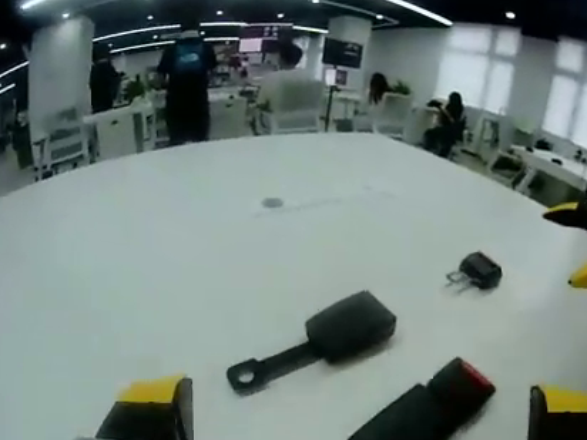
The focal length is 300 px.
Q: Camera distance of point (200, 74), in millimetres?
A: 2670 millimetres
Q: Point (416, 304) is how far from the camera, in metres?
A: 0.317 metres
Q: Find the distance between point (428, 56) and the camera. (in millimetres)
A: 4838 millimetres
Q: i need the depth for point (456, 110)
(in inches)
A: 151.8 inches
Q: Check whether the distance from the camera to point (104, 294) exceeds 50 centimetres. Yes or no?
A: no
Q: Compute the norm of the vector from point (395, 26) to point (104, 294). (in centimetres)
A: 701.4 centimetres
